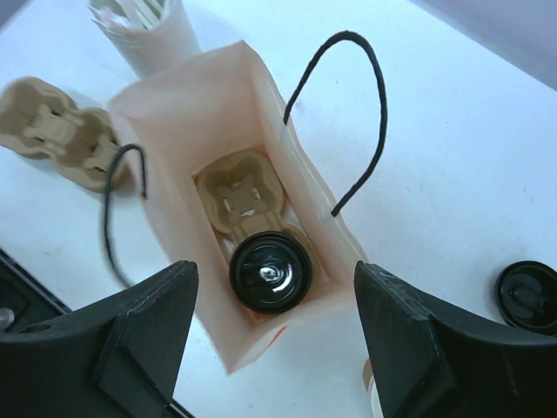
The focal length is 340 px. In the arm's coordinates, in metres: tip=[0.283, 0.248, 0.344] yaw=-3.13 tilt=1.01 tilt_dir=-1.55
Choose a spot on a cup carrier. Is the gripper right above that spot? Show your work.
Cup carrier: pixel (241, 194)
Spot straight below the gripper: (275, 254)
Error right in the picture: about -0.051 m
Error up in the picture: about 0.088 m
Picture right, in the arm's axes = (cos(yaw), sin(yaw)) = (cos(-3.13), sin(-3.13)) = (-1.000, -0.012)
Picture up, in the arm's axes = (-sin(yaw), cos(yaw)) = (0.012, -1.000)
Move = error right * picture right + error up * picture up = -0.051 * (-1.000, -0.012) + 0.088 * (0.012, -1.000) = (0.052, -0.087) m
Goal = tip + move = (0.283, 0.248) + (0.052, -0.087) = (0.335, 0.161) m
Distance to move = sqrt(0.052^2 + (-0.087)^2) = 0.101 m
Lined up (within 0.02 m)? 0.101 >= 0.02, so no
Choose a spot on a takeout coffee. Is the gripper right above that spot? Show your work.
Takeout coffee: pixel (269, 272)
Spot straight below the gripper: (275, 254)
Error right in the picture: about -0.006 m
Error up in the picture: about -0.018 m
Picture right, in the arm's axes = (cos(yaw), sin(yaw)) = (cos(-3.13), sin(-3.13)) = (-1.000, -0.012)
Picture up, in the arm's axes = (-sin(yaw), cos(yaw)) = (0.012, -1.000)
Move = error right * picture right + error up * picture up = -0.006 * (-1.000, -0.012) + (-0.018) * (0.012, -1.000) = (0.006, 0.018) m
Goal = tip + move = (0.283, 0.248) + (0.006, 0.018) = (0.289, 0.266) m
Distance to move = sqrt(0.006^2 + 0.018^2) = 0.019 m
Lined up (within 0.02 m)? 0.019 < 0.02, so yes
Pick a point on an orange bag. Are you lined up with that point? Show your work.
Orange bag: pixel (218, 113)
Spot straight below the gripper: (275, 254)
Error right in the picture: about -0.055 m
Error up in the picture: about 0.135 m
Picture right, in the arm's axes = (cos(yaw), sin(yaw)) = (cos(-3.13), sin(-3.13)) = (-1.000, -0.012)
Picture up, in the arm's axes = (-sin(yaw), cos(yaw)) = (0.012, -1.000)
Move = error right * picture right + error up * picture up = -0.055 * (-1.000, -0.012) + 0.135 * (0.012, -1.000) = (0.057, -0.134) m
Goal = tip + move = (0.283, 0.248) + (0.057, -0.134) = (0.340, 0.114) m
Distance to move = sqrt(0.057^2 + (-0.134)^2) = 0.146 m
Lined up (within 0.02 m)? 0.146 >= 0.02, so no
